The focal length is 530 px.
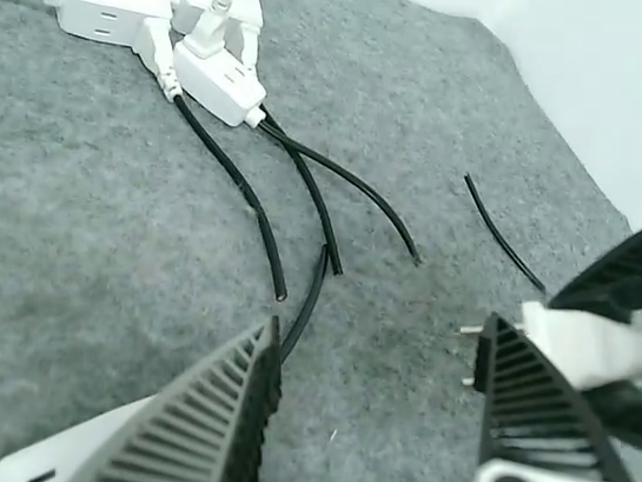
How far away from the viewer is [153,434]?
0.276 feet

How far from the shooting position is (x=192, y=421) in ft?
0.285

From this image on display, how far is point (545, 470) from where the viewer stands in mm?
83

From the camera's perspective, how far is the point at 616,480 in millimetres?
77

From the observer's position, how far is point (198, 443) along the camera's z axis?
3.29 inches

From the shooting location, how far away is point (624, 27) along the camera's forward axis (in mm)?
563

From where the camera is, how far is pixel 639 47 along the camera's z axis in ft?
1.823

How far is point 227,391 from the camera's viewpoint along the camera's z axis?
9.4cm

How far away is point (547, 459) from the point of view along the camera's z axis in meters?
0.086
